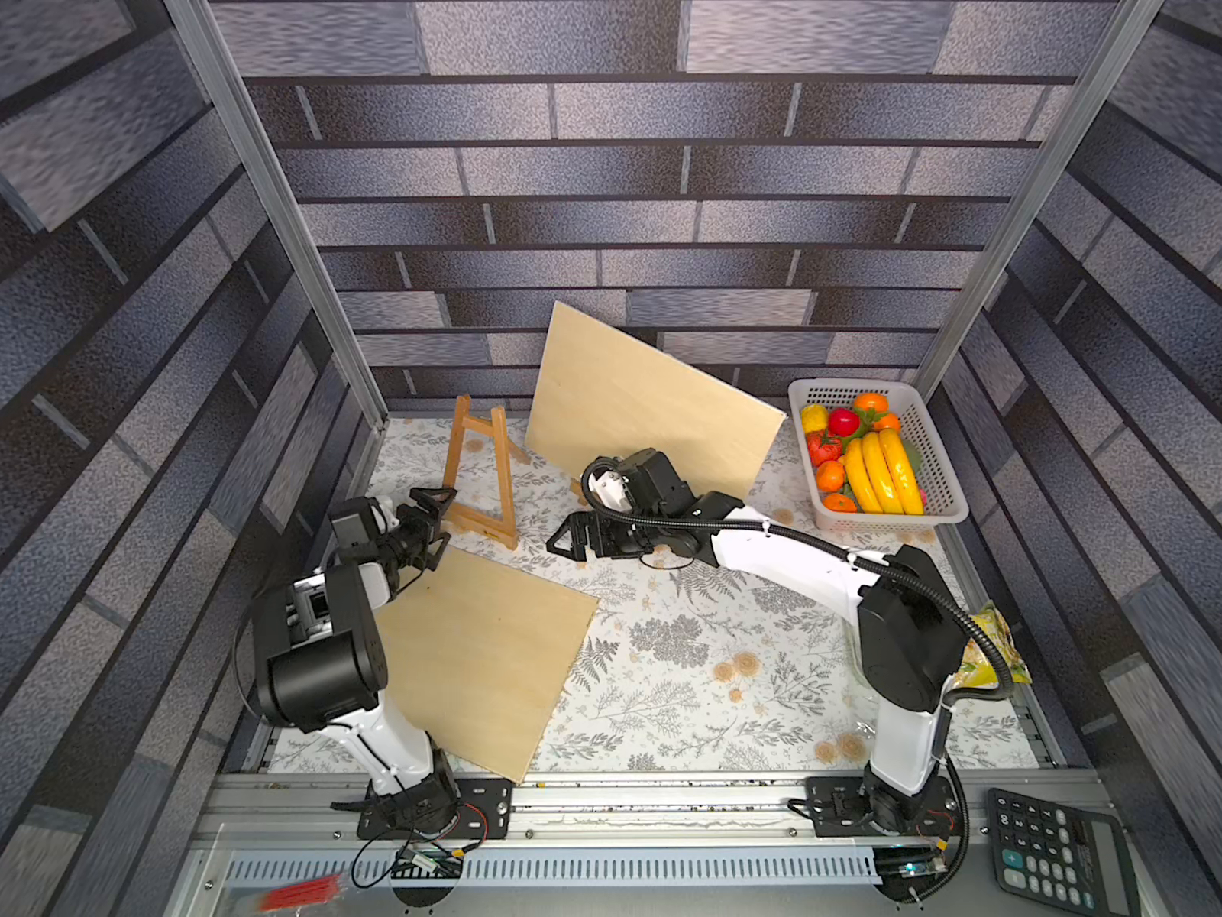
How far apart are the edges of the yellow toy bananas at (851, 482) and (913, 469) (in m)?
0.10
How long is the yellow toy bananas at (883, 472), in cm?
15.5
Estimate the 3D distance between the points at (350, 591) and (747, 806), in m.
0.62
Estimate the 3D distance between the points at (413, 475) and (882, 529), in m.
0.91
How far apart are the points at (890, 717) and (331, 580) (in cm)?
58.2
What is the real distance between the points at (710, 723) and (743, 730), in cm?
4.9
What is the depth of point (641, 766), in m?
0.79
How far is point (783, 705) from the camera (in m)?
0.85
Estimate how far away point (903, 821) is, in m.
0.66
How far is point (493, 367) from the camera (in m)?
1.18
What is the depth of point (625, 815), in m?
0.76
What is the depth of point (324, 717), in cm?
51.4
